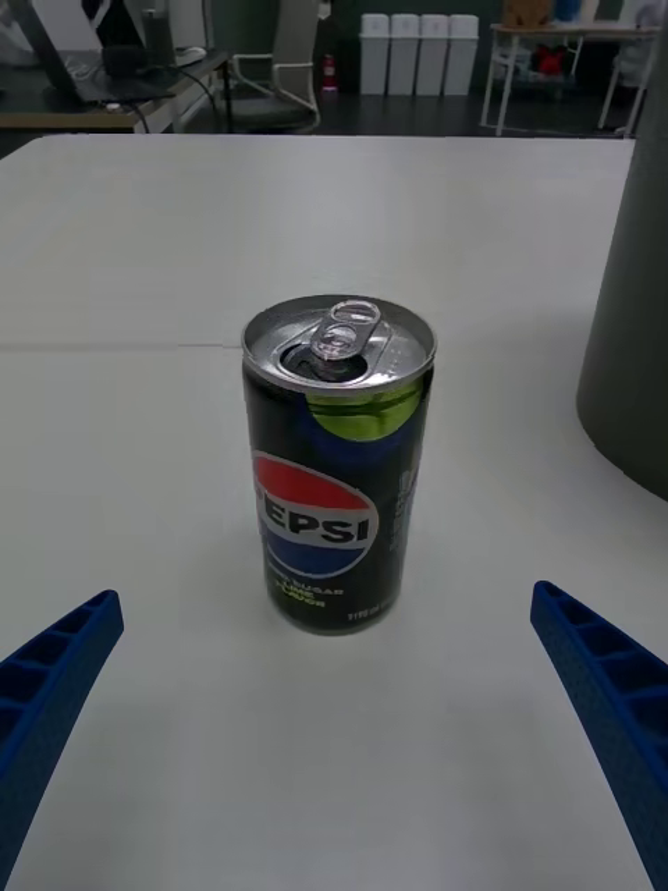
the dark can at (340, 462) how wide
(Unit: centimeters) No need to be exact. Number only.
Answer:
5
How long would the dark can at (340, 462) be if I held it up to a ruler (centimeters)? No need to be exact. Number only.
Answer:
11
